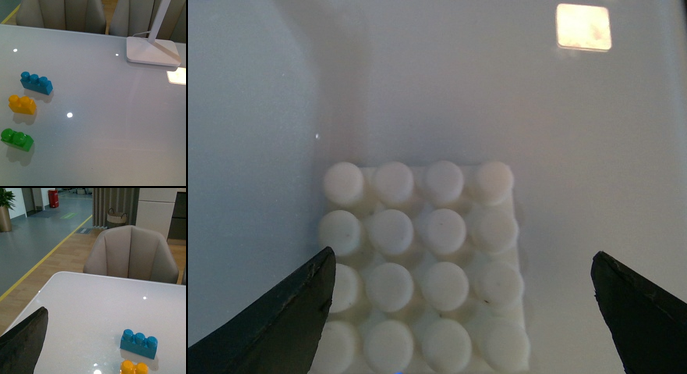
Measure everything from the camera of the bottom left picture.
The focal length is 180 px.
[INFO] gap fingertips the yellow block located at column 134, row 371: 339 mm.
